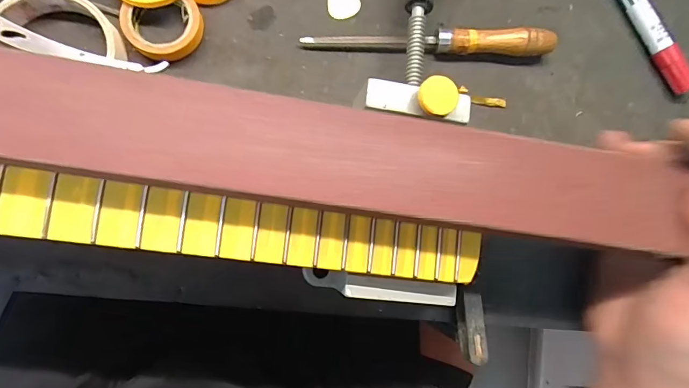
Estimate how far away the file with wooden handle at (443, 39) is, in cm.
28.5
